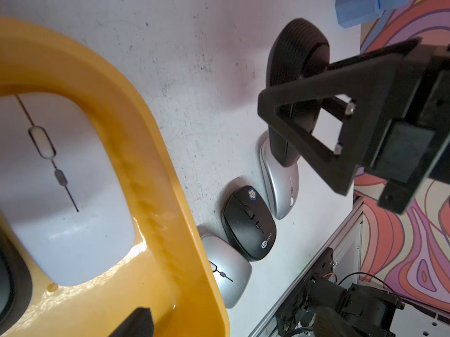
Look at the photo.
Q: In a depth map coloured red for near and blue for far, would the black mice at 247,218 be bluer than the white mouse at 30,140?
a: no
b: yes
A: b
Q: To get rid of the white mouse at 30,140 with a single half-width crop, which side should I cut away, left or right?
a: right
b: left
A: b
Q: With zero at the image's left edge, would a horizontal ruler reading at the silver mouse at 280,177 exceed one at the white mouse at 30,140?
a: yes
b: no
A: a
Q: If you ran a tape measure from the lens to each object, which of the black mice or the white mouse at 30,140 would give the smaller reading?
a: the black mice
b: the white mouse
A: b
